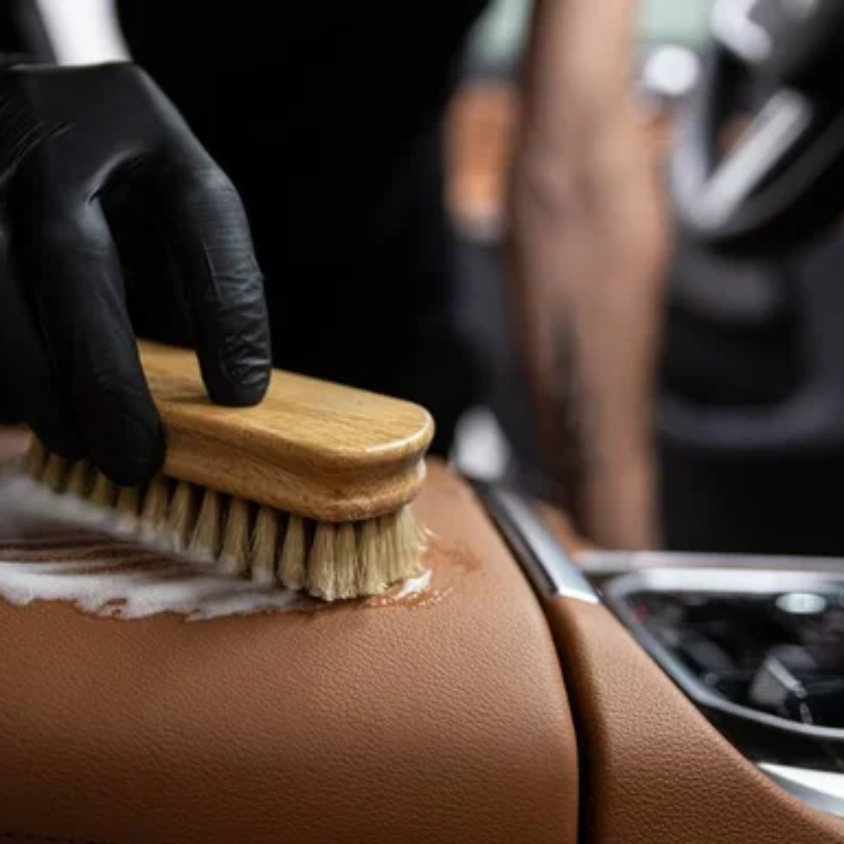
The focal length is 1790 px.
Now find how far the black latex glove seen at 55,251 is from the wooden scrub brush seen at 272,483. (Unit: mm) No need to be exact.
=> 100 millimetres
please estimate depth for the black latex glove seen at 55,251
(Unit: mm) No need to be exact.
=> 563 millimetres
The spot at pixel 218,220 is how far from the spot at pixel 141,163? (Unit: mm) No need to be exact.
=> 37 millimetres
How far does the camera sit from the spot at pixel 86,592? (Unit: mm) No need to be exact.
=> 556 millimetres
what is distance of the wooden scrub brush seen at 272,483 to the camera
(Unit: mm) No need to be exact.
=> 556 millimetres
